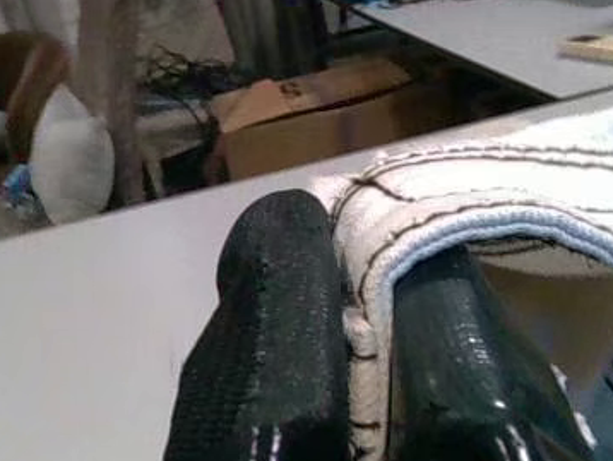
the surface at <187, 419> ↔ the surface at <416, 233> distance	2.8 centimetres
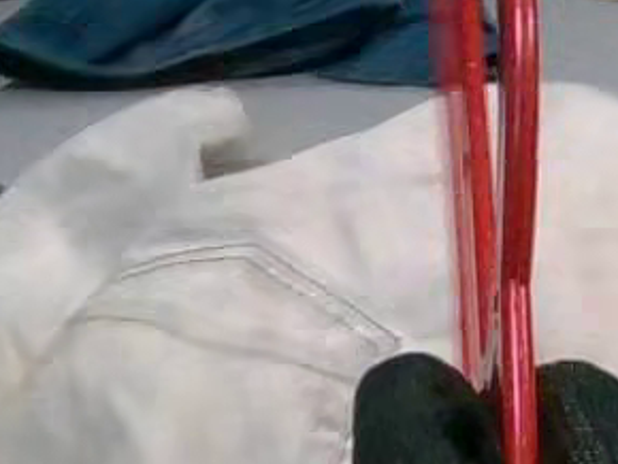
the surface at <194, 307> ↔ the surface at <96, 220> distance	14.8 centimetres
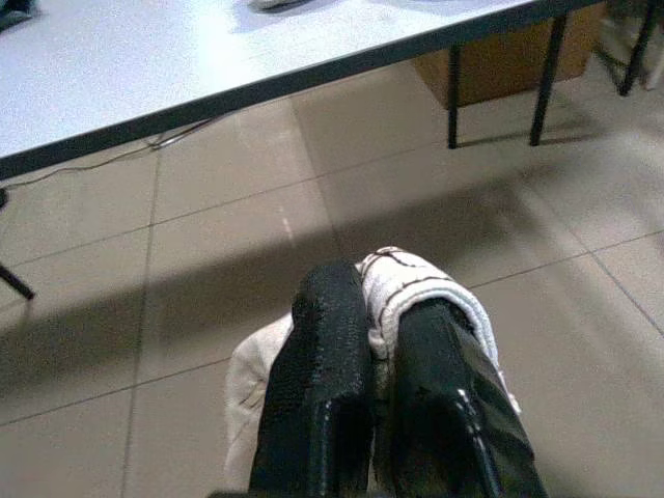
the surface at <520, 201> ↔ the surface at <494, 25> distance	87.2 centimetres
